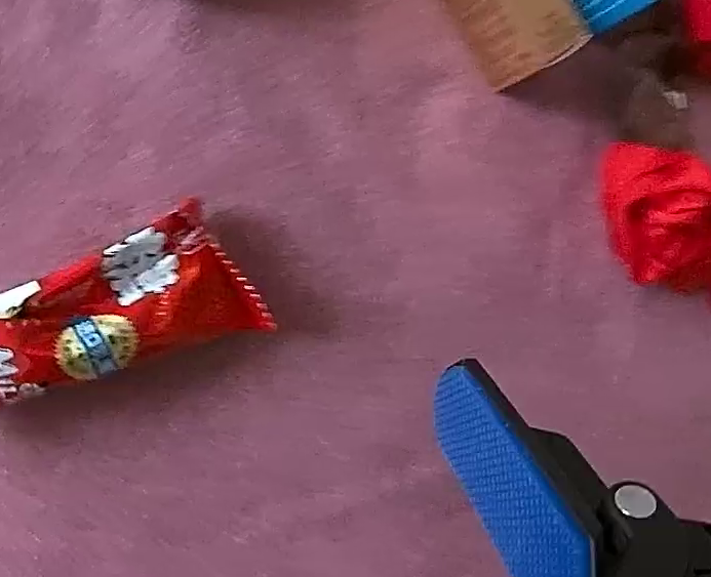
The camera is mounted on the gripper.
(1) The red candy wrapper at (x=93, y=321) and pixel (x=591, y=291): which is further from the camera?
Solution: pixel (x=591, y=291)
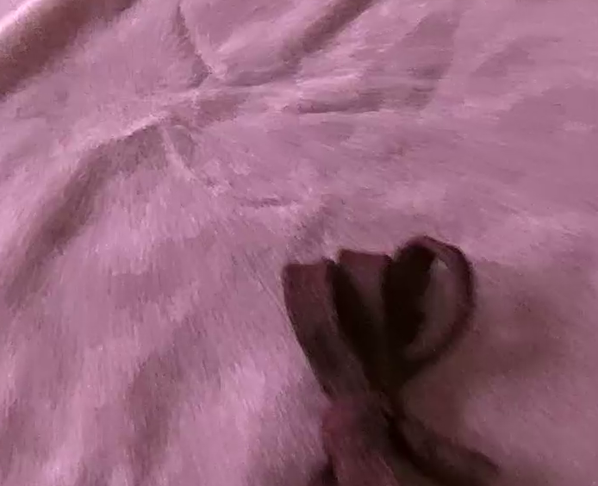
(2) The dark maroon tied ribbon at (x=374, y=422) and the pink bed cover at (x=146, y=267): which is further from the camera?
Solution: pink bed cover
